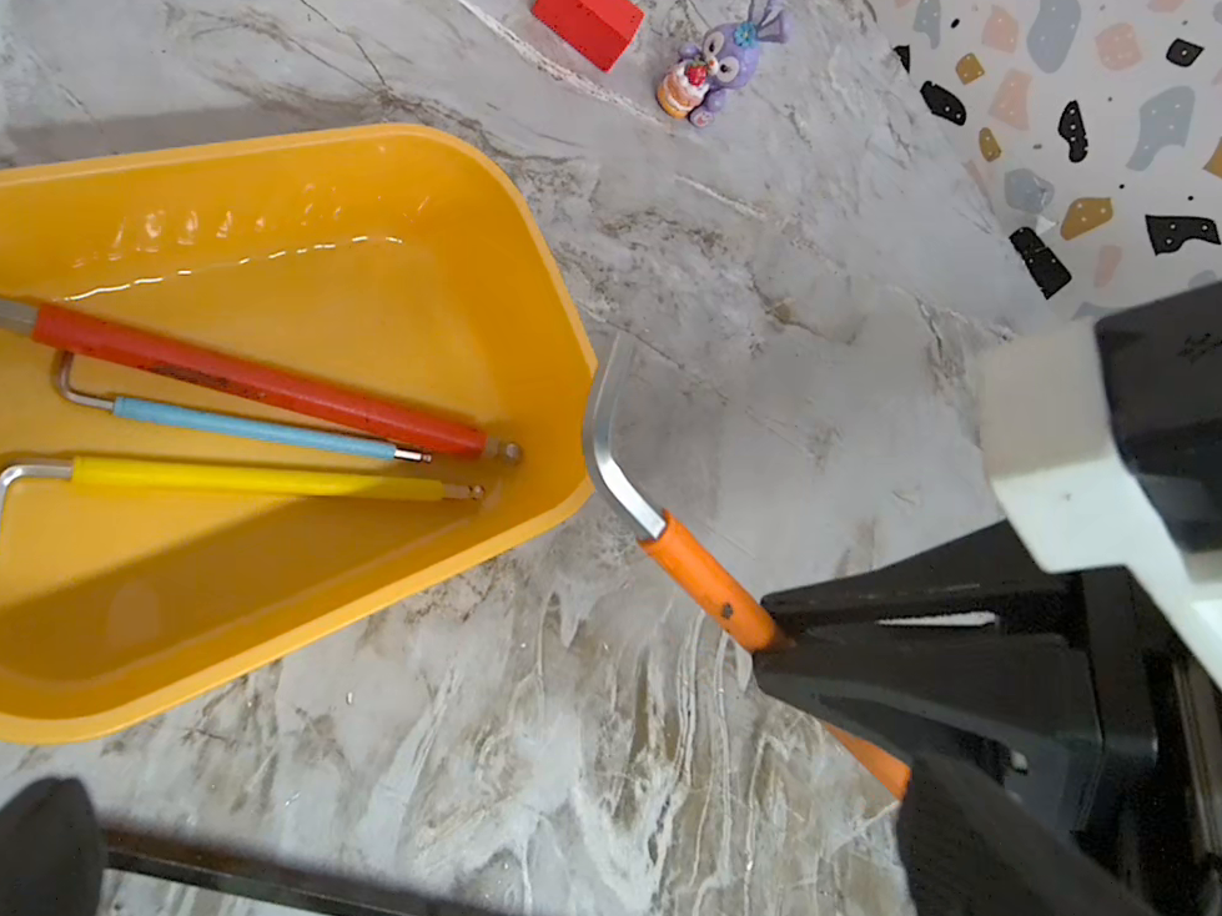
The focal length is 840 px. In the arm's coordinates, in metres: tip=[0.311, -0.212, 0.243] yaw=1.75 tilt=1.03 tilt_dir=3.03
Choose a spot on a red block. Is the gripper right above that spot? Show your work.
Red block: at (577, 6)
Going straight down, the gripper lands at: (204, 825)
Gap right in the image ≈ 0.137 m
Gap up in the image ≈ 0.384 m
Image right, in the arm's axes = (cos(yaw), sin(yaw)) = (cos(1.75), sin(1.75)) = (-0.178, 0.984)
Image up, in the arm's axes = (-sin(yaw), cos(yaw)) = (-0.984, -0.178)
Move = gap right * image right + gap up * image up = 0.137 * (-0.178, 0.984) + 0.384 * (-0.984, -0.178) = (-0.402, 0.066) m
Goal = tip + move = (0.311, -0.212) + (-0.402, 0.066) = (-0.091, -0.146) m
Distance to move = sqrt((-0.402)^2 + 0.066^2) = 0.407 m
Lined up (within 0.02 m)? 0.407 >= 0.02, so no
